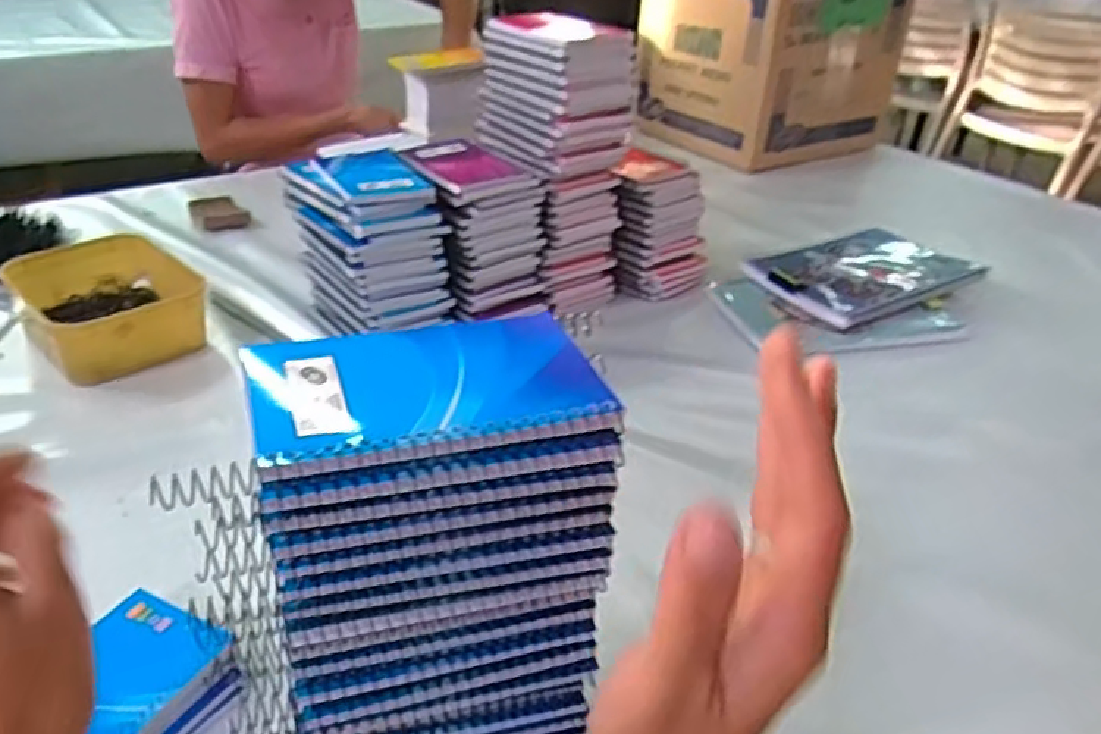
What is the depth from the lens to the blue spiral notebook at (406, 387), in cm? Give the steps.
Edges: (250, 423), (598, 372)
Physical size across the line of sight ≈ 13.3 cm
Size in pixels = sqrt((598 - 250)^2 + (423 - 372)^2) = 352 px
Focal length ≈ 850 px
Distance = focal length * physical size / size in pixels = 850 * 13.3 / 352 = 32.1 cm
